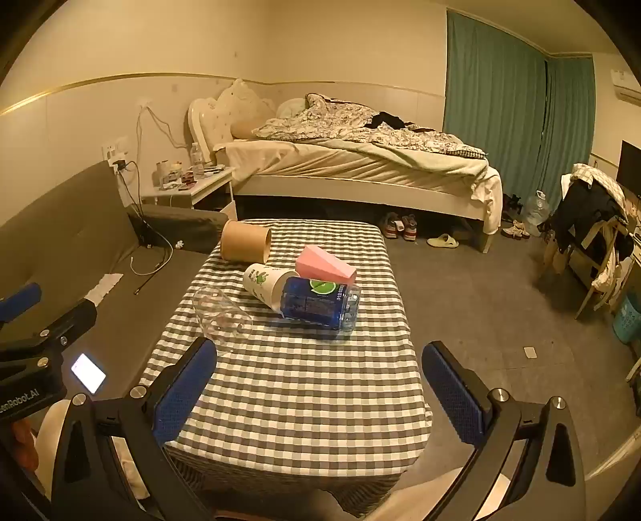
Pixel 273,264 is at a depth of 0.501m.
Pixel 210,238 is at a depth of 0.890m.
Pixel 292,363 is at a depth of 0.321m.
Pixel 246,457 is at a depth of 0.209m.
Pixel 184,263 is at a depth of 0.841m.
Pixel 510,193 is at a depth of 2.487m.
